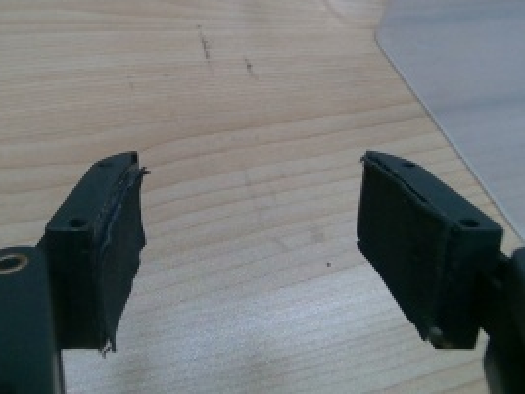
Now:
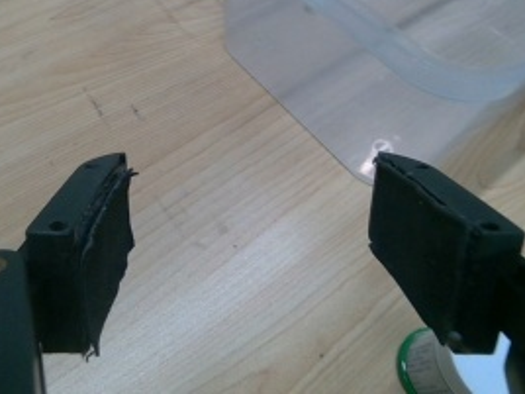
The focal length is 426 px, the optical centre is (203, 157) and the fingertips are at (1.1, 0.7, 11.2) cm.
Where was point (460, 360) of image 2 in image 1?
out of view
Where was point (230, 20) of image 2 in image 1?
[390, 14]
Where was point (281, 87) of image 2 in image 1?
[436, 99]
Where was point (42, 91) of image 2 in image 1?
[151, 13]
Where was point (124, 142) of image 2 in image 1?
[224, 92]
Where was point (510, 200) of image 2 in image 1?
out of view
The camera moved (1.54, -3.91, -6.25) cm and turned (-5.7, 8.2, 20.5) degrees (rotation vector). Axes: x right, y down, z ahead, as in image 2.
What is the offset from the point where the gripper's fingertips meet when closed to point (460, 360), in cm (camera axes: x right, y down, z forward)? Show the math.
In image 1: out of view, so can't triangulate
Depth ~ 15.5 cm
Right of the camera ~ 9.5 cm
Down from the camera ~ 7.5 cm
From the fingertips = (right, down, depth) - fingertips = (9.5, 7.5, 15.5) - (1.1, 0.7, 11.2) = (8.4, 6.8, 4.3) cm
Between the fingers? no
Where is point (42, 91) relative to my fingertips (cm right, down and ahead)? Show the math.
In image 1: (151, 13)
Lens distortion: small
Corrected for the turn = (151, 13) rotated by (5.7, -8.2, -20.5) degrees = (26, 0)
Parallax in y = 0 - 91 = -91 px
Pixels from centre = 0 - 157 = -157 px
Depth = (focal length * move down - pixels from centre * move ahead) / parallax = (426 * (-3.91) - (-157) * (-6.25)) / (-91) = (-1665.66 - 981.25) / (-91) = -2646.91 / (-91) = 29.1 cm
Right of the camera = (x - centre x) * depth / focal length = (42 - 203) * 29.1 / 426 = -11.0 cm
Down from the camera = (y - centre y) * depth / focal length = (91 - 157) * 29.1 / 426 = -4.5 cm
From the fingertips = (right, down, depth) - fingertips = (-11.0, -4.5, 29.1) - (1.1, 0.7, 11.2) = (-12.1, -5.2, 17.9) cm
Between the fingers? no
